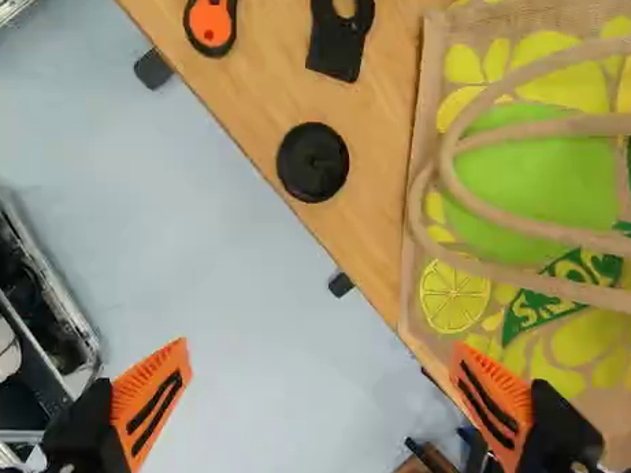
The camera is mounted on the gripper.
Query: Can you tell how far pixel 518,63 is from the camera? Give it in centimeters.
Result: It's 37.2cm away.
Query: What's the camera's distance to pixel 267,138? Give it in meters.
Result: Its depth is about 0.391m.
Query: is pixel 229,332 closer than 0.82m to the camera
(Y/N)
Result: N
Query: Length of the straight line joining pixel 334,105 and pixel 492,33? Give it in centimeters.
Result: It comes to 18.5cm.
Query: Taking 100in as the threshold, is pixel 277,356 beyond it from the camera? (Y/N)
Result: N
